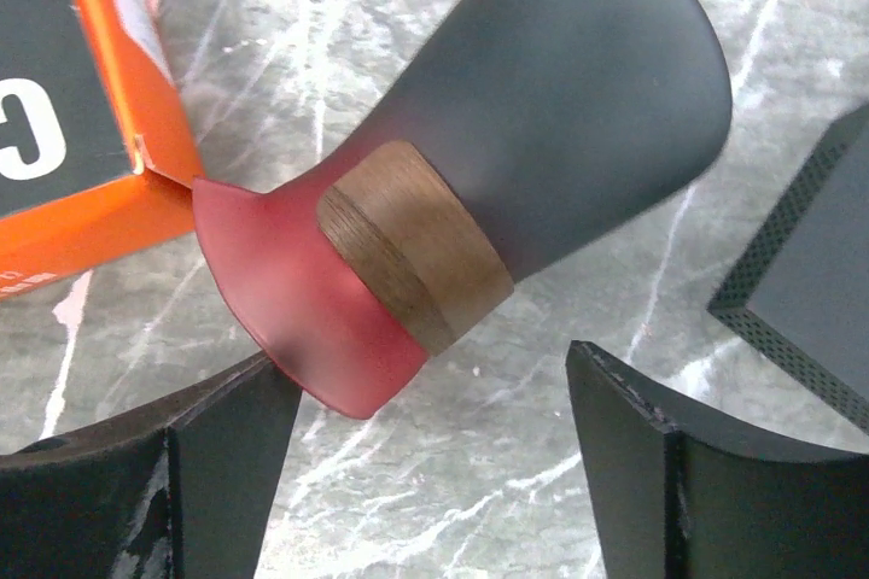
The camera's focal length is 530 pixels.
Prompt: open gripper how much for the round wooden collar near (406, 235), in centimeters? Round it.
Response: 3

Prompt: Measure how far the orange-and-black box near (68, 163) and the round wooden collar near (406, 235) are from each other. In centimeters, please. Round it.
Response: 10

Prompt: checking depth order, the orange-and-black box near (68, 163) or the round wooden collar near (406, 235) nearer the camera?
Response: round wooden collar

